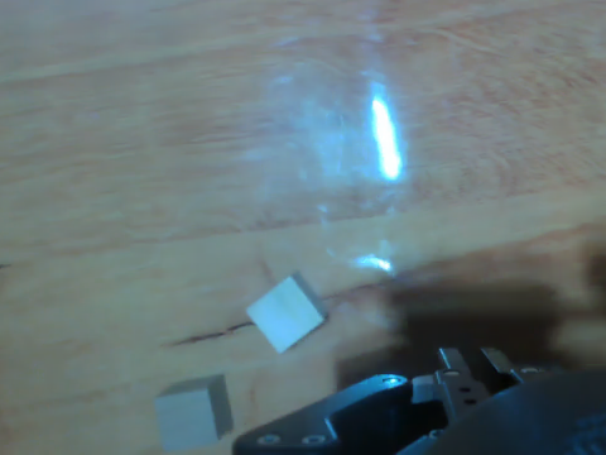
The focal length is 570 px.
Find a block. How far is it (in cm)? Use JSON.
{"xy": [192, 405], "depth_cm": 30.2}
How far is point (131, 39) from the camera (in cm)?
32.4
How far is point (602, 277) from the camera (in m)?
0.331
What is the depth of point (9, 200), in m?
0.329
